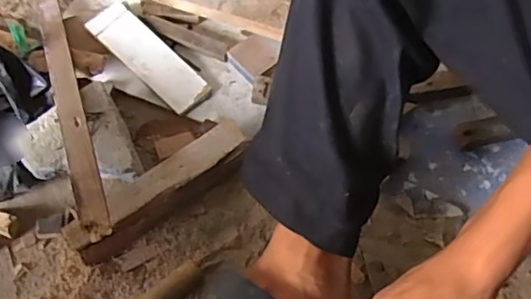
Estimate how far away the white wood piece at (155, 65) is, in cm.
73.7
